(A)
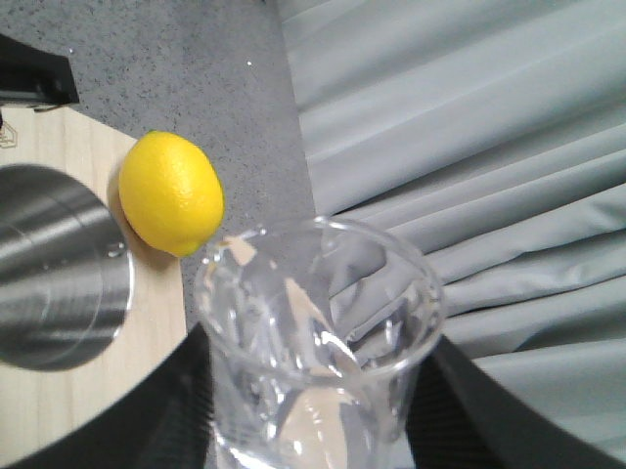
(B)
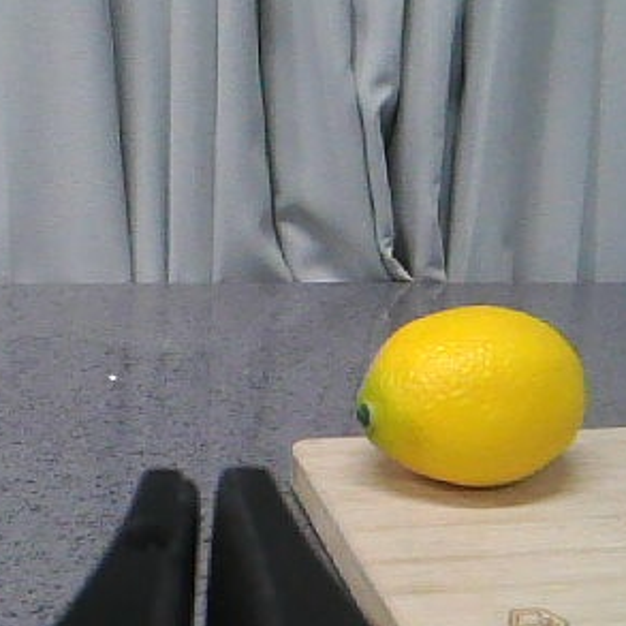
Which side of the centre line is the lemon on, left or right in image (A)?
left
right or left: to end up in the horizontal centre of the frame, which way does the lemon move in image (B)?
left
